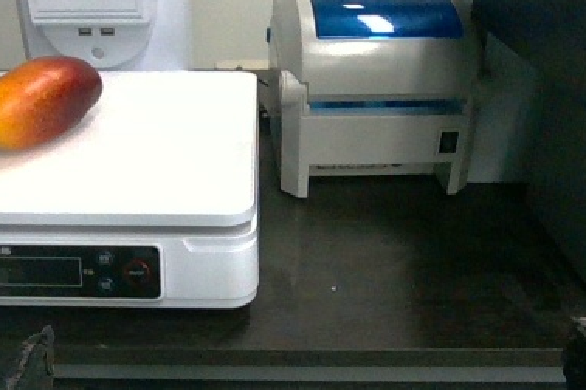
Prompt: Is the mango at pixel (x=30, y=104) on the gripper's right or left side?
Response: I'd say left.

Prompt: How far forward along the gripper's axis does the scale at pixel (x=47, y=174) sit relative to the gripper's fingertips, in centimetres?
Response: 31.1 centimetres.

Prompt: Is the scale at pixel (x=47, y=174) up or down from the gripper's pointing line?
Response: It's down.

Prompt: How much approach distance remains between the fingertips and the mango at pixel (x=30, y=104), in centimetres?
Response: 34.5 centimetres.

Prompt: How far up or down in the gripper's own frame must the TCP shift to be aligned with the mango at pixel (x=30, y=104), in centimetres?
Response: Move 8.7 centimetres down.

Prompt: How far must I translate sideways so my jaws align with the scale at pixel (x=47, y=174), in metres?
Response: Something like 0.150 metres left.

